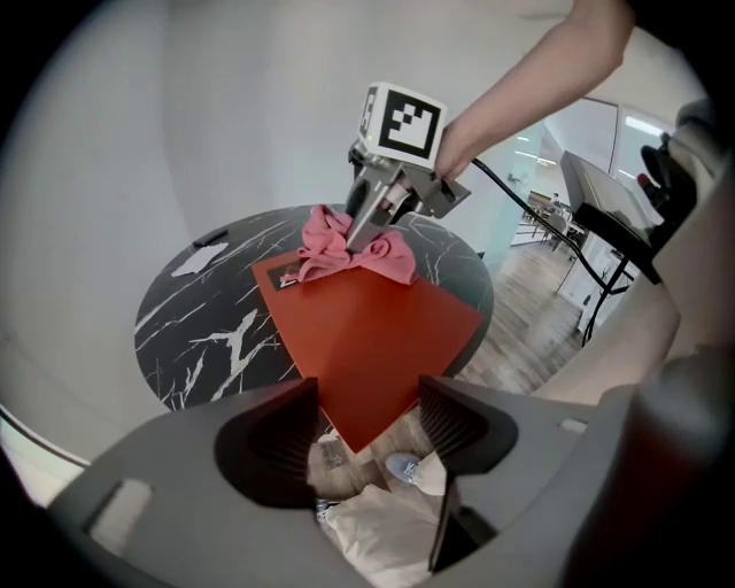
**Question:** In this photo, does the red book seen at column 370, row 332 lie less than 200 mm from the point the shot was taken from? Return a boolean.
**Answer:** true

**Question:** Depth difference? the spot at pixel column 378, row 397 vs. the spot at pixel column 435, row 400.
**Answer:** around 31 mm

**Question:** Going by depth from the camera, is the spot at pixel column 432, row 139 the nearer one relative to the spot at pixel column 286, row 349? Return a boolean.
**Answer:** true

